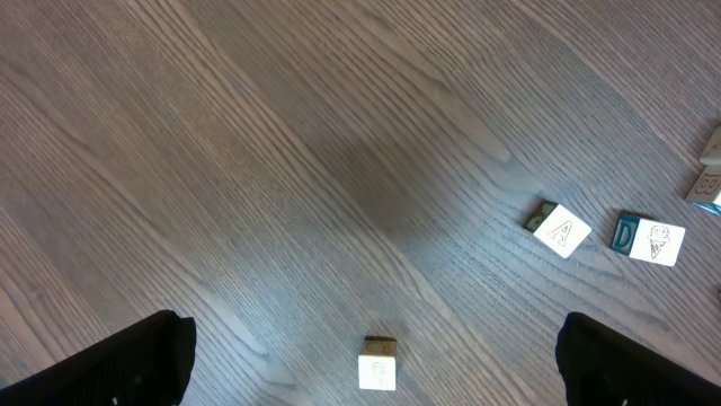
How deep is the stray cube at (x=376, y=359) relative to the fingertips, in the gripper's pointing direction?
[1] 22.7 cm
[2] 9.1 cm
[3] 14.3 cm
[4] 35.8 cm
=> [3] 14.3 cm
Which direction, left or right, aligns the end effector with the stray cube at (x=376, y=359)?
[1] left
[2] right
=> [2] right
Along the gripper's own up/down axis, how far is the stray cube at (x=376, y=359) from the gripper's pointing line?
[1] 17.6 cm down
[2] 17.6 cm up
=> [1] 17.6 cm down
